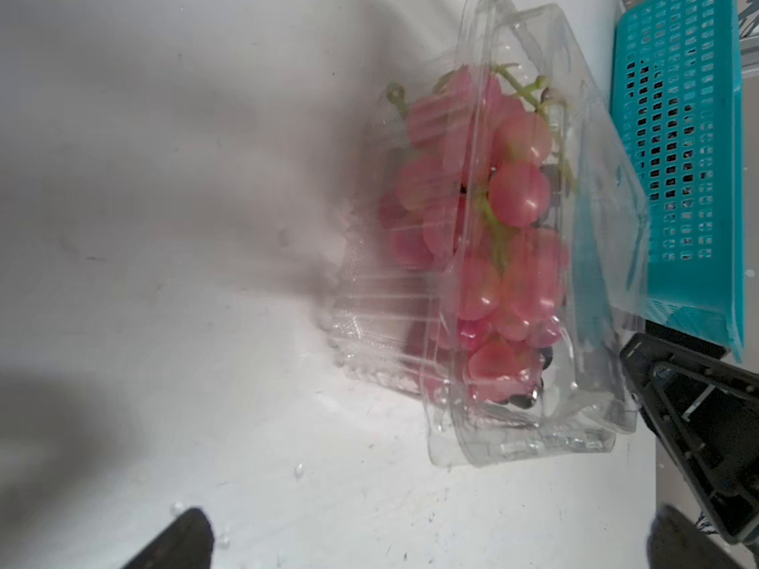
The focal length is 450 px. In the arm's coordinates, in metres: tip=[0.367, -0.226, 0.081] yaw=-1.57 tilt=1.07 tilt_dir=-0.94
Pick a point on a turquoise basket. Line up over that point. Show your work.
Turquoise basket: pixel (679, 154)
Spot straight below the gripper: (243, 467)
Error right in the picture ≈ 0.358 m
Error up in the picture ≈ 0.165 m
Picture right, in the arm's axes = (cos(yaw), sin(yaw)) = (cos(-1.57), sin(-1.57)) = (0.001, -1.000)
Picture up, in the arm's axes = (-sin(yaw), cos(yaw)) = (1.000, 0.001)
Move = error right · picture right + error up · picture up = 0.358 · (0.001, -1.000) + 0.165 · (1.000, 0.001) = (0.165, -0.358) m
Goal = tip + move = (0.367, -0.226) + (0.165, -0.358) = (0.532, -0.584) m
Distance to move = √(0.165² + (-0.358)²) = 0.394 m
Lined up before moving (within 0.02 m)? 0.394 ≥ 0.02, so no
